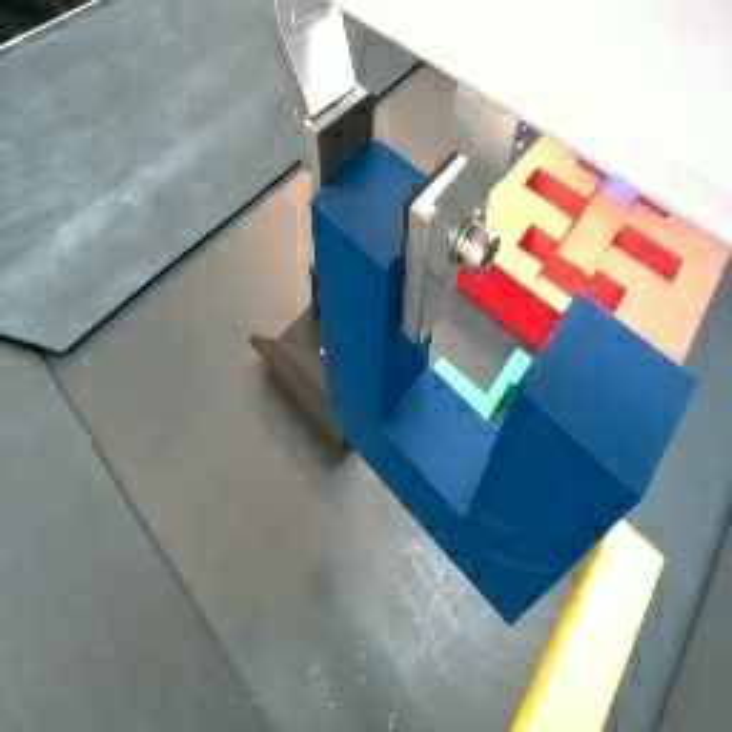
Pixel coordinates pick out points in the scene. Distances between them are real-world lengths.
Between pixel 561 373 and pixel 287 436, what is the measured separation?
0.33m

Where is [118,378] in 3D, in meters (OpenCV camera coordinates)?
(-0.238, 0.010, 0.441)

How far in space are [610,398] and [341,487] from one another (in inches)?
12.26

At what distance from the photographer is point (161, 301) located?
1.588 feet

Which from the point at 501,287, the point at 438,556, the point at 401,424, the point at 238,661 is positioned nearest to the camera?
the point at 401,424

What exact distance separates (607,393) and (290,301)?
1.341ft

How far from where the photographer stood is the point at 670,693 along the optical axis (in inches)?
12.64

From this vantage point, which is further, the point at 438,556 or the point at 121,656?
the point at 438,556

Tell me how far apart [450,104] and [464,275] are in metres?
0.27

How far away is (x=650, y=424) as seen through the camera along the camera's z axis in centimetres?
9.9

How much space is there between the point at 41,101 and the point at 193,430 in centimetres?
29.2

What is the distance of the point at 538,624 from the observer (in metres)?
0.35

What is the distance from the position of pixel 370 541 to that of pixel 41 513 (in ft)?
0.84

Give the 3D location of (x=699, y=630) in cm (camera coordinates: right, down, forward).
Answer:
(25.8, 15.1, 33.5)

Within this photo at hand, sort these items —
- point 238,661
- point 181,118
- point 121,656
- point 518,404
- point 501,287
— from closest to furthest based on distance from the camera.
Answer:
1. point 518,404
2. point 121,656
3. point 238,661
4. point 501,287
5. point 181,118

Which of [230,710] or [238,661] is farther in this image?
[238,661]

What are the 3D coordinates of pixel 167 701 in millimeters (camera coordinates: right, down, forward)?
(-123, 163, 286)

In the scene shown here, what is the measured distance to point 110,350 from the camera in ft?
1.50

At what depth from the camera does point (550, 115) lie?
69 mm

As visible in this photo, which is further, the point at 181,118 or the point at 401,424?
the point at 181,118

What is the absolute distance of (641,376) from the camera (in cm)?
10.5

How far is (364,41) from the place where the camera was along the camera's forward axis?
2.061 ft

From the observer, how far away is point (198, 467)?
402 mm
